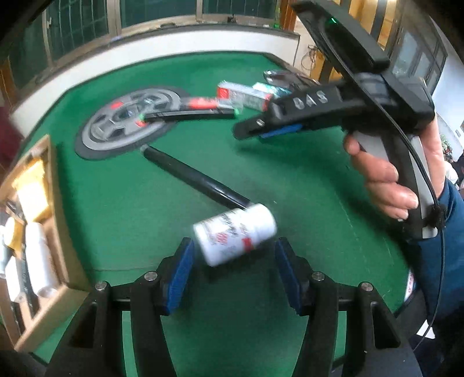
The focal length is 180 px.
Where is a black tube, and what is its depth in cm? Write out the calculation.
Location: (194, 177)
Edge pixels: (191, 187), (200, 171)
Apparent size = √((200 - 191)² + (187 - 171)²) = 18 px
Real size ≈ 1.7 cm
Depth = focal length · real size / apparent size = 180 · 1.7 / 18 = 17.0 cm
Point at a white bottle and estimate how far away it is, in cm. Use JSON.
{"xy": [235, 233], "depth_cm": 11.9}
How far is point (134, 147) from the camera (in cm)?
20.1
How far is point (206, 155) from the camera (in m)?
0.20
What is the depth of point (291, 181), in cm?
18.6
